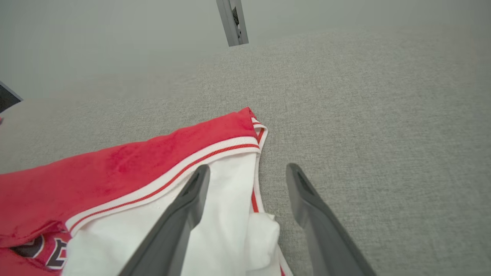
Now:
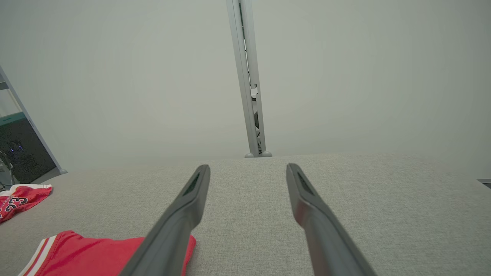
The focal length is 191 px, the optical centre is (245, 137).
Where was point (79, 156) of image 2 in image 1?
[40, 87]
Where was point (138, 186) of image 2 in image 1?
[87, 100]
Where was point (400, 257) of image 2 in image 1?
[407, 134]
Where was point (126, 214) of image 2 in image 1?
[70, 130]
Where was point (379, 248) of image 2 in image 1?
[379, 126]
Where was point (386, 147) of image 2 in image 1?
[390, 32]
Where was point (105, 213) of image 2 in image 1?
[48, 132]
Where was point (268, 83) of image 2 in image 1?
out of view
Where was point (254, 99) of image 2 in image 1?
out of view
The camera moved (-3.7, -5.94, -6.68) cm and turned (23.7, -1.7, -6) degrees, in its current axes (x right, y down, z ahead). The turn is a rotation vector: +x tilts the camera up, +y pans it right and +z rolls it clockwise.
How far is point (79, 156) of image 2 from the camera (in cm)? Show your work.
In image 1: (40, 87)
Lens distortion: too large to triangulate
Depth by eye ≈ 87.6 cm
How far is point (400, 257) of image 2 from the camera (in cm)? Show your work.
In image 1: (407, 134)
Lens distortion: too large to triangulate
Depth by eye ≈ 19.7 cm
